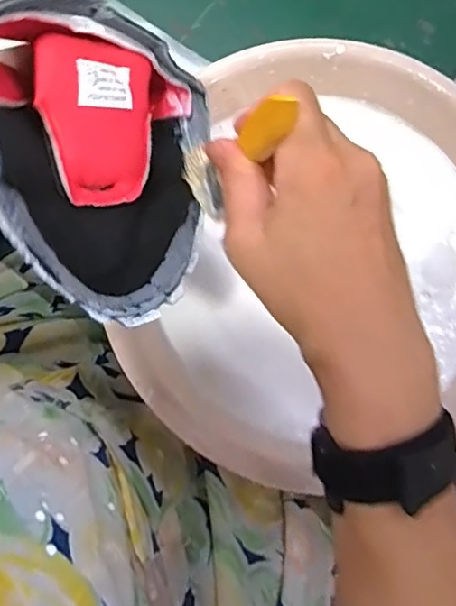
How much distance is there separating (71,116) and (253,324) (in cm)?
22.4

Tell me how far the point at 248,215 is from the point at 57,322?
0.369 m

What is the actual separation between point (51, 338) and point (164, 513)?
0.624ft

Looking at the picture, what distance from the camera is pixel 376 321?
253 mm

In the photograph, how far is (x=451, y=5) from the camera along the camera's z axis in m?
0.570

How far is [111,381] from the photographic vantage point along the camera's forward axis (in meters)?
0.509

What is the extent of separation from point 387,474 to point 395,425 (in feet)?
0.061

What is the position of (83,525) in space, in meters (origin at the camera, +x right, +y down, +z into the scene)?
(-0.068, 0.100, 0.311)

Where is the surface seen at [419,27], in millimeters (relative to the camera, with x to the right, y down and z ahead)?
(208, -296, 568)

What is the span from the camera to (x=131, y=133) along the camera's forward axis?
1.037 feet

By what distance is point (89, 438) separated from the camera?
0.381 m

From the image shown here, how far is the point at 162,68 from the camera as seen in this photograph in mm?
323

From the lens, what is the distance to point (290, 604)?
0.510 m

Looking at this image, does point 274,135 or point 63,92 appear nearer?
point 274,135

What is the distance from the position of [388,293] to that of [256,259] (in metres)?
0.060

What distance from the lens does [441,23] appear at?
565 mm

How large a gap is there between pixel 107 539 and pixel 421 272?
0.277 meters

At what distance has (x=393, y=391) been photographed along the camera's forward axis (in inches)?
9.92

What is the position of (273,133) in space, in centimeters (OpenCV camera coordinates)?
(2.0, -7.4, 24.2)

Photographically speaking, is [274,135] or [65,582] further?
[65,582]
